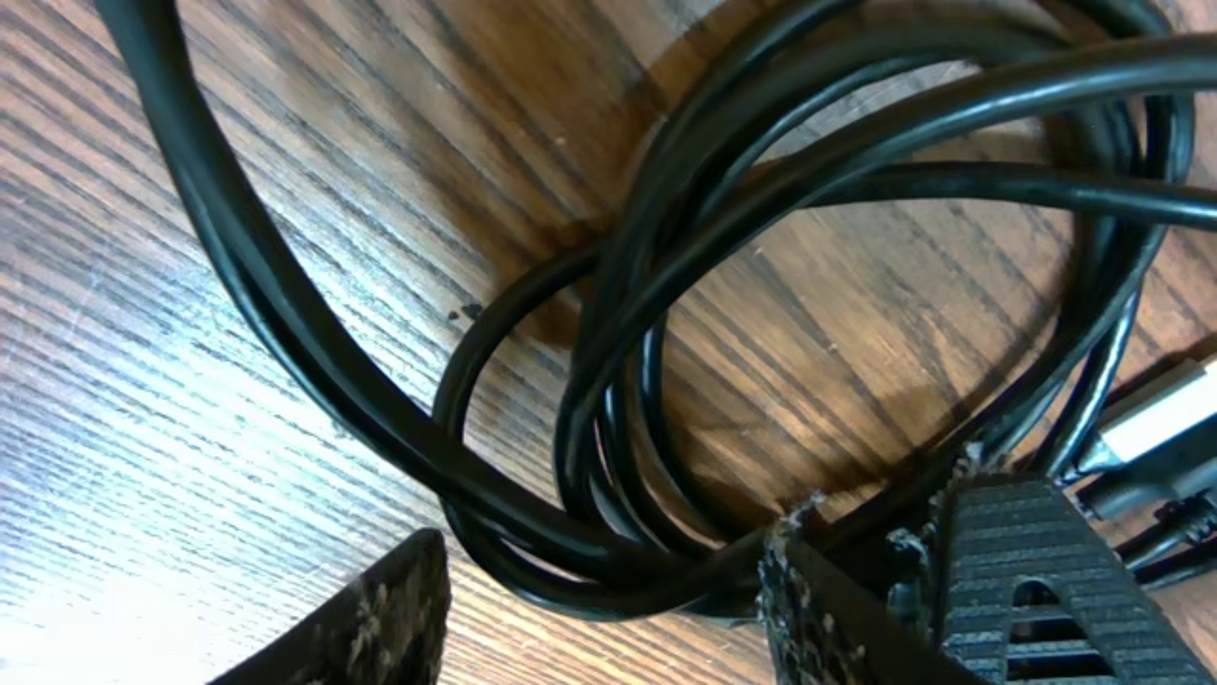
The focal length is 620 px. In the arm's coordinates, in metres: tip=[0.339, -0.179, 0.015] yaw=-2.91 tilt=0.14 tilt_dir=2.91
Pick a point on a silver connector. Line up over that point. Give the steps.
Silver connector: pixel (1172, 402)
Where the gripper would land: (602, 552)
Offset right in the picture ≈ 0.109 m
Offset up in the picture ≈ 0.011 m
Picture right, in the arm's axes = (cos(yaw), sin(yaw)) = (cos(-2.91), sin(-2.91)) = (-0.973, -0.230)
Picture up, in the arm's axes = (-sin(yaw), cos(yaw)) = (0.230, -0.973)
Move = offset right × picture right + offset up × picture up = 0.109 × (-0.973, -0.230) + 0.011 × (0.230, -0.973) = (-0.104, -0.036) m
New position = tip + move = (0.339, -0.179) + (-0.104, -0.036) = (0.235, -0.215) m
Distance to move = √((-0.104)² + (-0.036)²) = 0.110 m
Already lined up (within 0.02 m)? 0.110 ≥ 0.02, so no
